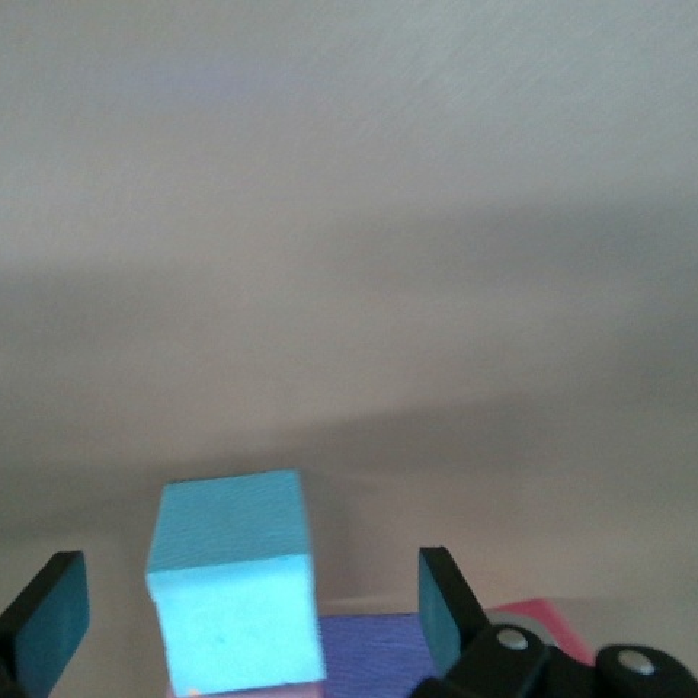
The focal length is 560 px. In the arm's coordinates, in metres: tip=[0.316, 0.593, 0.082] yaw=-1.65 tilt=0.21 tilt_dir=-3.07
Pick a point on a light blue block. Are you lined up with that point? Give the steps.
Light blue block: at (229, 567)
Going straight down, the gripper lands at: (259, 426)
Gap right in the image ≈ -0.011 m
Gap up in the image ≈ -0.027 m
Image right, in the arm's axes = (cos(yaw), sin(yaw)) = (cos(-1.65), sin(-1.65)) = (-0.079, -0.997)
Image up, in the arm's axes = (-sin(yaw), cos(yaw)) = (0.997, -0.079)
Move = gap right * image right + gap up * image up = -0.011 * (-0.079, -0.997) + (-0.027) * (0.997, -0.079) = (-0.026, 0.013) m
New position = tip + move = (0.316, 0.593) + (-0.026, 0.013) = (0.290, 0.606) m
Distance to move = sqrt((-0.026)^2 + 0.013^2) = 0.029 m
Lined up (within 0.02 m)? 0.029 >= 0.02, so no
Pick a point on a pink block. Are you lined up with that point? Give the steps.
Pink block: at (540, 610)
Going straight down, the gripper lands at: (259, 426)
Gap right in the image ≈ 0.138 m
Gap up in the image ≈ -0.104 m
Image right, in the arm's axes = (cos(yaw), sin(yaw)) = (cos(-1.65), sin(-1.65)) = (-0.079, -0.997)
Image up, in the arm's axes = (-sin(yaw), cos(yaw)) = (0.997, -0.079)
Move = gap right * image right + gap up * image up = 0.138 * (-0.079, -0.997) + (-0.104) * (0.997, -0.079) = (-0.115, -0.129) m
New position = tip + move = (0.316, 0.593) + (-0.115, -0.129) = (0.201, 0.464) m
Distance to move = sqrt((-0.115)^2 + (-0.129)^2) = 0.173 m
Lined up (within 0.02 m)? 0.173 >= 0.02, so no
